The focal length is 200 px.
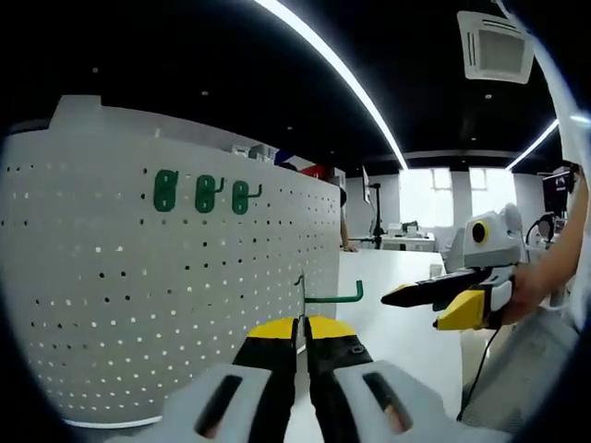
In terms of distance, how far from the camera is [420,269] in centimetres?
101.5

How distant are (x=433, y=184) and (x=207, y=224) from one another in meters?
5.957

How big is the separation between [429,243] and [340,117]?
107.73 inches

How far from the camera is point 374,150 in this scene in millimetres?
4228

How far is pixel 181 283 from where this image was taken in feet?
0.608

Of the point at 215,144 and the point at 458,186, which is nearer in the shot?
the point at 215,144

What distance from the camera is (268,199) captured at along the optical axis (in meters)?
0.290

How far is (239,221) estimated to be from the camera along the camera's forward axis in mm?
251

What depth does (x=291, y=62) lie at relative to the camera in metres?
1.719

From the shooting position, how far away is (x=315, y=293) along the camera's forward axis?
15.79 inches

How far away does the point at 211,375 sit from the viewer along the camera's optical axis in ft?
0.154

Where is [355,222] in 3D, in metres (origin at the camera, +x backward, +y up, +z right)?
(-5.213, 0.070, 1.567)

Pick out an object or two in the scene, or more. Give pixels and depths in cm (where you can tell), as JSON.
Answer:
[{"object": "white table", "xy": [392, 314], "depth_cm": 51.1}, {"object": "green L-shaped metal hook", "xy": [331, 299]}]

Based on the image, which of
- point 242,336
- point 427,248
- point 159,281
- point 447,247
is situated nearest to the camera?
point 159,281

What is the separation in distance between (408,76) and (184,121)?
327.1 centimetres

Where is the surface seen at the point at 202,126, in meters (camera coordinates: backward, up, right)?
(-2.494, 1.530, -1.479)

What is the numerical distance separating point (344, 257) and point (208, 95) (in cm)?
262.7

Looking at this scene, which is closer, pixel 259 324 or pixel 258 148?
pixel 259 324
